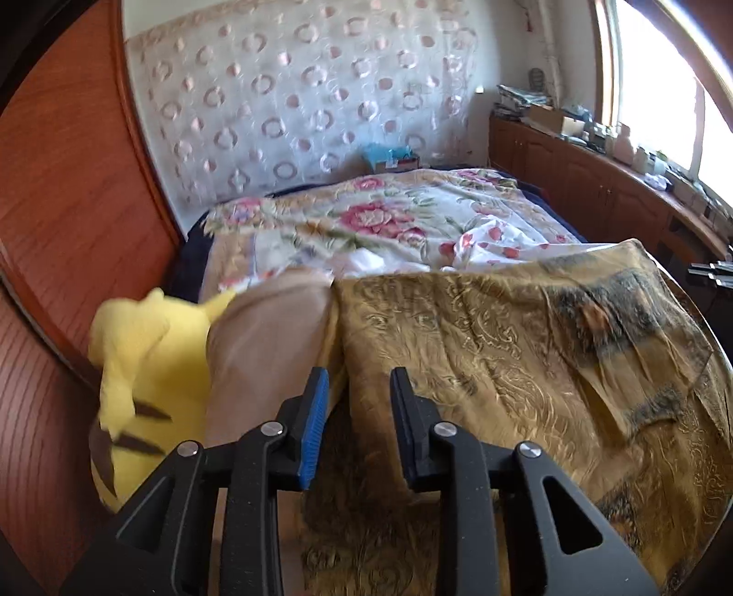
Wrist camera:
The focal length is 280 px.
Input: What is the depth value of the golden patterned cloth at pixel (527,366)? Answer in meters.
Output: Close to 0.20 metres.
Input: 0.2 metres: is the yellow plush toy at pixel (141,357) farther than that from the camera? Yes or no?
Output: yes
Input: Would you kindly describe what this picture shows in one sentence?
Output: A robot's dark grippers reach over a patterned golden-brown cloth in a bedroom, with a yellow plush toy on the left, a flowery bed behind and a cluttered wooden cabinet by a bright window.
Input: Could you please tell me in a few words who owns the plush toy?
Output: Sorry, the photo can't show that.
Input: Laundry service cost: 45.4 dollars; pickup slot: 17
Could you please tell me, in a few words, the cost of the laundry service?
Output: 45.4 dollars
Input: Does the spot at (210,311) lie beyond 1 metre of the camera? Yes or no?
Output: no
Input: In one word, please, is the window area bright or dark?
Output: Bright
